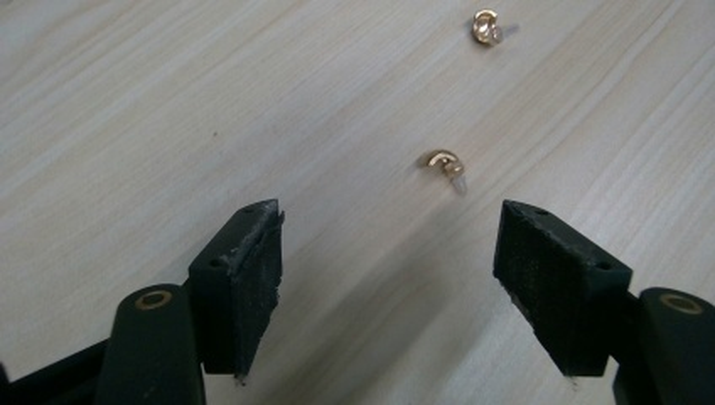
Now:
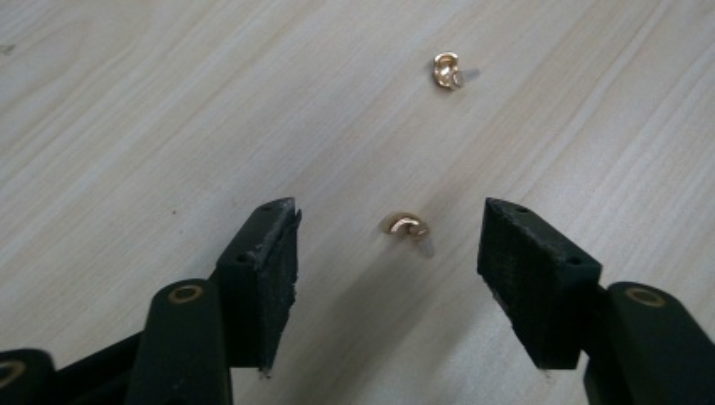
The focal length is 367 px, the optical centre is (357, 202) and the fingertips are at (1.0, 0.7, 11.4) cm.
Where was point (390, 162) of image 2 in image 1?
[428, 106]
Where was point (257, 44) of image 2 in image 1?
out of view
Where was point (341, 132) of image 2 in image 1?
[381, 76]
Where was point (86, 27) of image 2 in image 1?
out of view
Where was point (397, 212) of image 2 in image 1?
[434, 149]
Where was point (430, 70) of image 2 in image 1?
[469, 26]
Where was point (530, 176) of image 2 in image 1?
[560, 130]
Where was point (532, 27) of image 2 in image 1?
out of view
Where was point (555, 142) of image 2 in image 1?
[584, 102]
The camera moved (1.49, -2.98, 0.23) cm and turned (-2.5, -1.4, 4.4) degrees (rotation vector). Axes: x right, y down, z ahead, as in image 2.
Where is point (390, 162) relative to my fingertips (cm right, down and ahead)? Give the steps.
Match in image 1: (428, 106)
Lens distortion: small
With the camera's turn undone = (428, 106) rotated by (2.5, 1.4, -4.4) degrees = (430, 83)
Shift in y = 83 - 162 = -79 px
Pixels from centre = 83 - 202 = -119 px
Depth = (focal length · move down - pixels from centre · move ahead) / shift = (367 · (-2.98) - (-119) · 0.23) / (-79) = (-1093.66 - (-27.37)) / (-79) = -1066.29 / (-79) = 13.5 cm
Right of the camera = (x - centre x) · depth / focal length = (390 - 357) · 13.5 / 367 = 1.2 cm
Down from the camera = (y - centre y) · depth / focal length = (162 - 202) · 13.5 / 367 = -1.5 cm
Offset = (right, down, depth) - fingertips = (1.2, -1.5, 13.5) - (1.0, 0.7, 11.4) = (0.2, -2.2, 2.1) cm
Between the fingers? no
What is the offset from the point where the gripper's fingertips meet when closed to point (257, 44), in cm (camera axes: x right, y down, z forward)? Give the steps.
Match in image 1: out of view, so can't triangulate
Estimated depth ≈ 14.3 cm
Right of the camera = (x - centre x) · depth / focal length = (257 - 357) · 14.3 / 367 = -3.9 cm
Down from the camera = (y - centre y) · depth / focal length = (44 - 202) · 14.3 / 367 = -6.2 cm
Offset = (right, down, depth) - fingertips = (-3.9, -6.2, 14.3) - (1.0, 0.7, 11.4) = (-4.9, -6.9, 2.9) cm
Between the fingers? no
